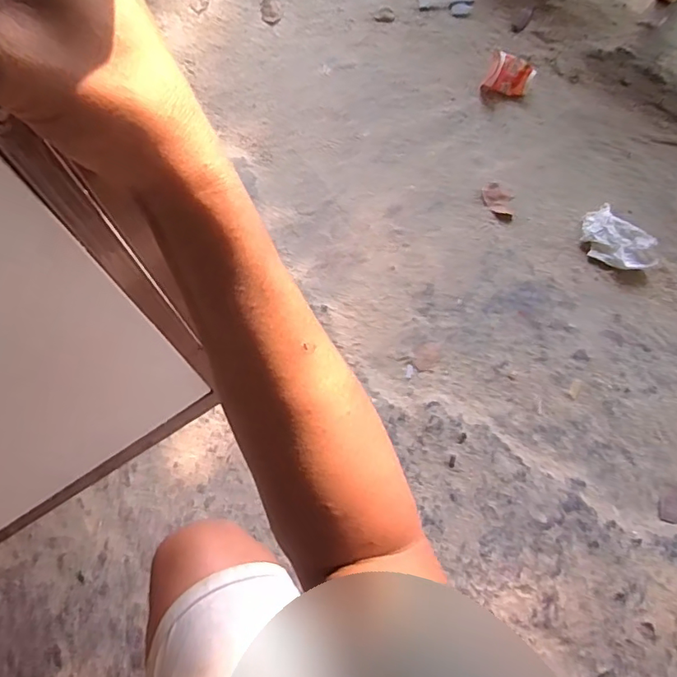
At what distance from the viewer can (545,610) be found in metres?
0.757

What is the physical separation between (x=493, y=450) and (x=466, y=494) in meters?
0.085

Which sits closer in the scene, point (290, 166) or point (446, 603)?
point (446, 603)

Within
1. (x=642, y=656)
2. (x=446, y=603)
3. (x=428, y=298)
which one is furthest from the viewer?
(x=428, y=298)

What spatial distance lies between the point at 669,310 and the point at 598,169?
0.317 m

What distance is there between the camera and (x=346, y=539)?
11.45 inches

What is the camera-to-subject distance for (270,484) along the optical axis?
0.300 metres

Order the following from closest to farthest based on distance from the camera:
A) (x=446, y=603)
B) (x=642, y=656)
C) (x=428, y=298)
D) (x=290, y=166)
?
1. (x=446, y=603)
2. (x=642, y=656)
3. (x=428, y=298)
4. (x=290, y=166)

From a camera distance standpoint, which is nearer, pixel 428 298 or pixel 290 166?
pixel 428 298

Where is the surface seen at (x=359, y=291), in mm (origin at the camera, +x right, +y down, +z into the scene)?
(39, -84, 976)

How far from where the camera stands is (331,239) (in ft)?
3.359

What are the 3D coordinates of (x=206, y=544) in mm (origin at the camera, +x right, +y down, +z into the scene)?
(-144, 225, 576)

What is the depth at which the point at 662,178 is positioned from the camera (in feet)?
3.394

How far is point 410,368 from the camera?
93.2cm

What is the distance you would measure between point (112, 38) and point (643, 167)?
1.109 m

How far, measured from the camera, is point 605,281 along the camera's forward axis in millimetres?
964

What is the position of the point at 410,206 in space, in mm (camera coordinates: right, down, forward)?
(138, -252, 1036)

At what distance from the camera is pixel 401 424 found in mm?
862

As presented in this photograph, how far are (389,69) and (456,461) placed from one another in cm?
85.0

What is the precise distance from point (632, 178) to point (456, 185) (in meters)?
0.342

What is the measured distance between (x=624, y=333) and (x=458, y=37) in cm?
74.5

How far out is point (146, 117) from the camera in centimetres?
19.9

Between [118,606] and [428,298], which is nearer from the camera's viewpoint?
[118,606]
